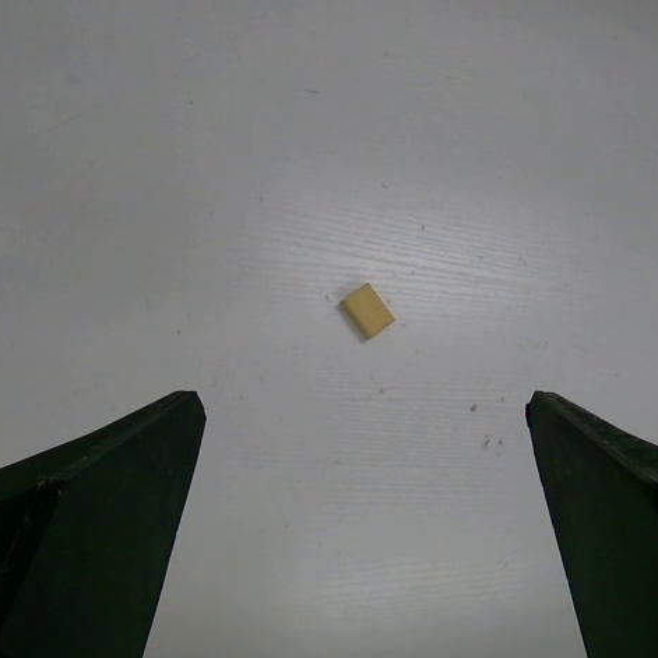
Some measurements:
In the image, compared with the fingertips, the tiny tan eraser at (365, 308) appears higher.
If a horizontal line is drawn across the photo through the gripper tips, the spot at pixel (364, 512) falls below it.
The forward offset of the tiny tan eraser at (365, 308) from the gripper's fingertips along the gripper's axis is 168 mm.
